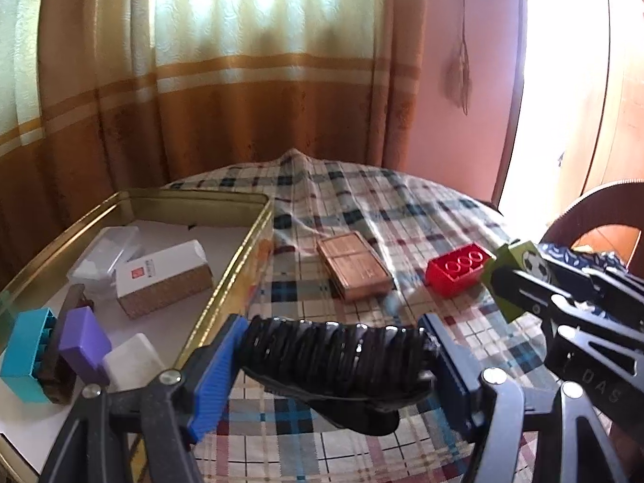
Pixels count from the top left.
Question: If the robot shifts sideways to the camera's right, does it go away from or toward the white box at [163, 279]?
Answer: away from

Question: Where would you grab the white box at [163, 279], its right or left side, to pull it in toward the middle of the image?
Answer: right

